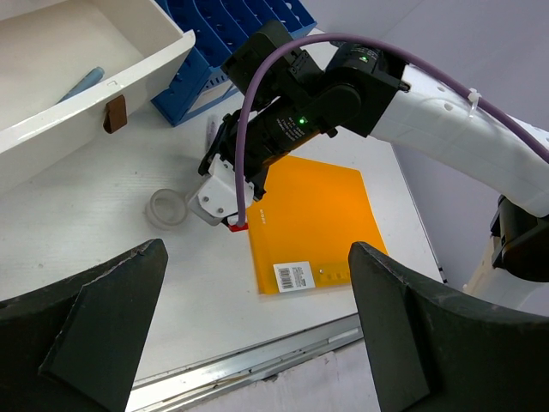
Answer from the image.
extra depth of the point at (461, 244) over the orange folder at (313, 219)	21.3cm
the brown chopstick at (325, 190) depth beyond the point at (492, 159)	Can't see any brown chopstick
